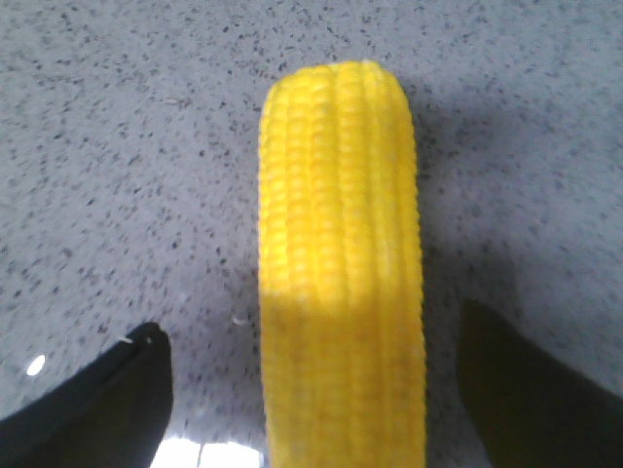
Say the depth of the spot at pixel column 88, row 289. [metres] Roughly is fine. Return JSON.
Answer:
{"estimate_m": 0.17}
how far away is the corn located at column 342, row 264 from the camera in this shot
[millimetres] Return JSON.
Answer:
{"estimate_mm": 131}
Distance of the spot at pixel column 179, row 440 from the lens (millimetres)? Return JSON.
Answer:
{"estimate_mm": 163}
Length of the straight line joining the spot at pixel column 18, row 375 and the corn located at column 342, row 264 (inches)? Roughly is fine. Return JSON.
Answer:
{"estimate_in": 5}
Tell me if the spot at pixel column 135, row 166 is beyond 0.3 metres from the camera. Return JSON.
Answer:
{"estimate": false}
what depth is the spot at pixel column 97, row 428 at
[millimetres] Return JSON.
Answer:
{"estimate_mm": 81}
